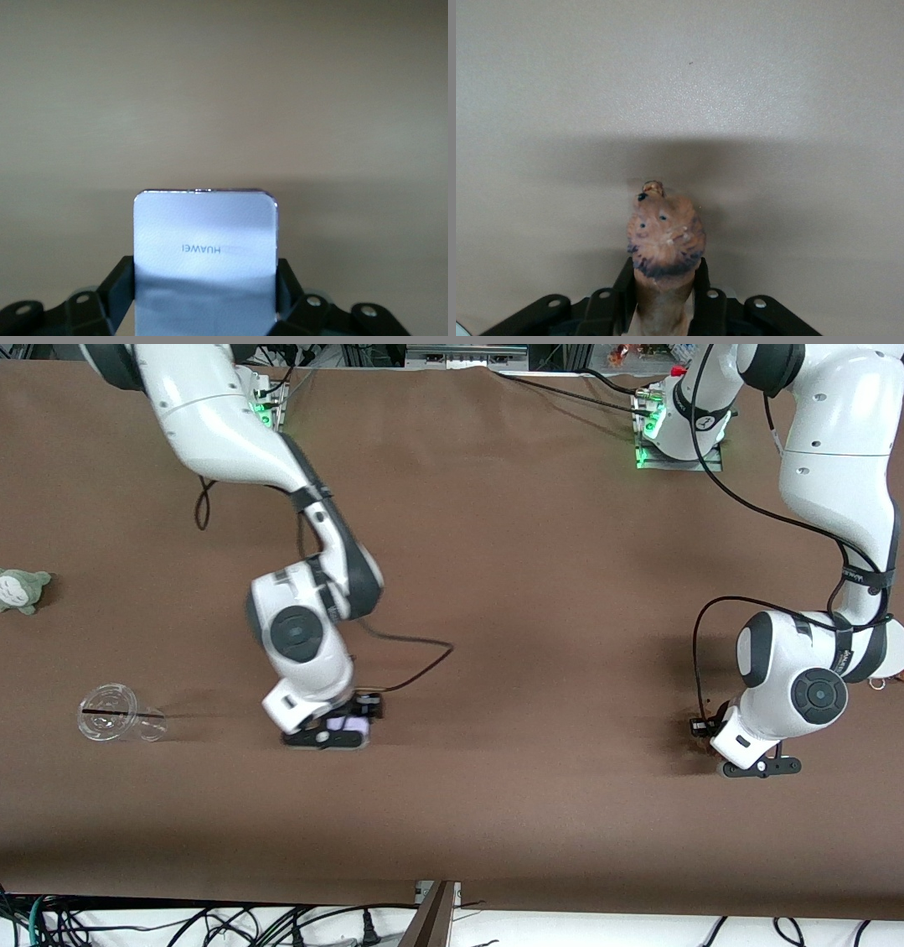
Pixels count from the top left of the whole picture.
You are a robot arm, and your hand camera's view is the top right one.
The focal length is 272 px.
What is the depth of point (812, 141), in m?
0.160
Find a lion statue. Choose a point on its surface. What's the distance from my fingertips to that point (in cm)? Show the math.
Where the fingertips would meet: pixel (665, 273), depth ≈ 16.4 cm
Lion statue: pixel (665, 246), depth ≈ 10.2 cm
Forward = object depth - fingertip depth = 10.2 - 16.4 = -6.2 cm
Right of the fingertips ≈ 0.4 cm
Down from the fingertips ≈ -3.4 cm
Total distance = √(forward² + right² + down²) = √((-6.2)² + 0.4² + (-3.4)²) = 7.1 cm
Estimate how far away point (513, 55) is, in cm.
16.0
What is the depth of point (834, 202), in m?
0.165
